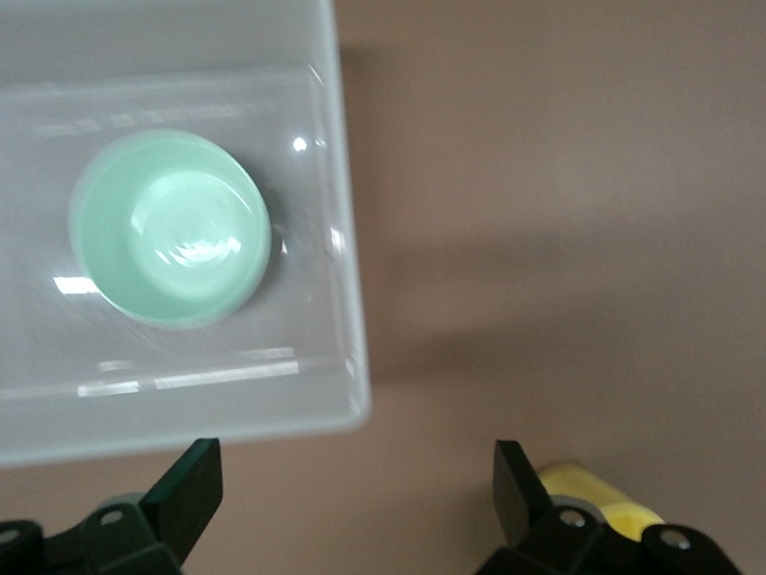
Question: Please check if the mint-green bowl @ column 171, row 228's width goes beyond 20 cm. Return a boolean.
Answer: False

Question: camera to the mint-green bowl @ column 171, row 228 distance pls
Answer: 13.1 in.

